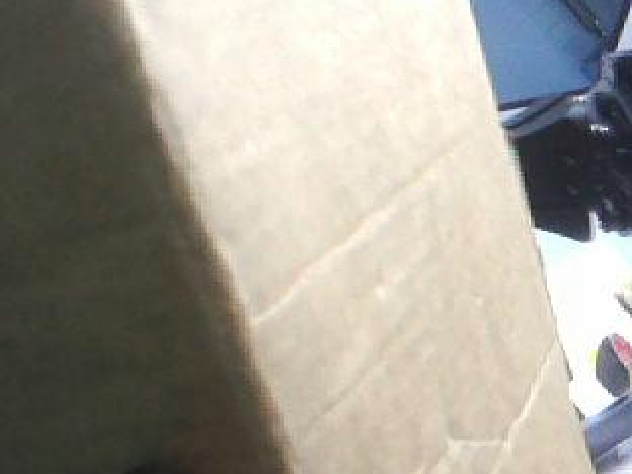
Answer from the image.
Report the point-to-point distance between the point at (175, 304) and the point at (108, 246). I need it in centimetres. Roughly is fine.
Around 1cm.
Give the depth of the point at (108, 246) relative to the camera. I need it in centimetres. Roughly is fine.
Around 11cm.
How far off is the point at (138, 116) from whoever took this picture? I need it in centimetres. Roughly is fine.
Around 10cm.
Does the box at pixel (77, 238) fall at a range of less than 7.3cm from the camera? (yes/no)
No.
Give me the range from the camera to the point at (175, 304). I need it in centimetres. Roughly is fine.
Around 11cm.
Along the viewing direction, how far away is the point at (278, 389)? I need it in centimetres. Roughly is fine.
Around 11cm.
